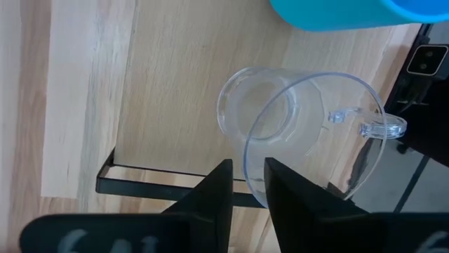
Is the blue mug at (x=337, y=14) left or right of the robot hand? -> Right.
up or down, gripper frame, gripper line to the blue mug at (x=337, y=14), how far -> Up by 7.0 cm.
Along the approach axis only, how far from the fingertips to the blue mug at (x=337, y=14)? -> 2.5 cm.
